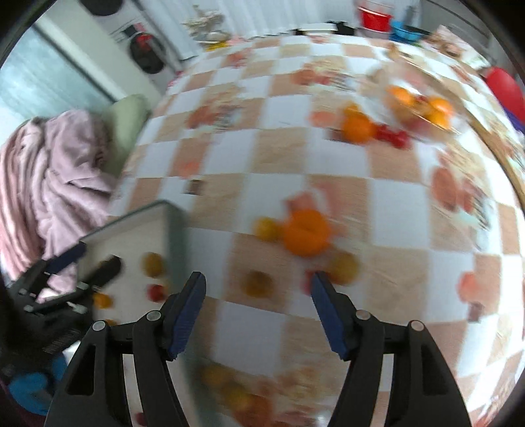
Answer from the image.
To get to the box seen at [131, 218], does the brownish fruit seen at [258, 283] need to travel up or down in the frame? up
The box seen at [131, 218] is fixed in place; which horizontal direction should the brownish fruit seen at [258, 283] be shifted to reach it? left
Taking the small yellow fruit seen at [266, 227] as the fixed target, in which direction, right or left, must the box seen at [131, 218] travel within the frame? right
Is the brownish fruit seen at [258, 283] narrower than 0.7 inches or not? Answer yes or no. no
